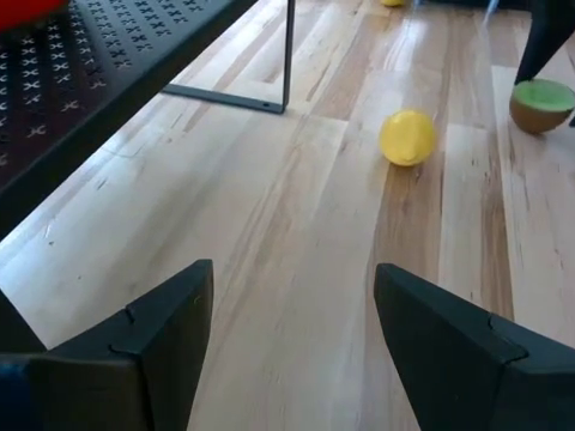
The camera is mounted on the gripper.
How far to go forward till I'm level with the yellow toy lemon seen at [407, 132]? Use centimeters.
20.8 centimeters

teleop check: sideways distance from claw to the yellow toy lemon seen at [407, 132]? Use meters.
right by 0.102 meters

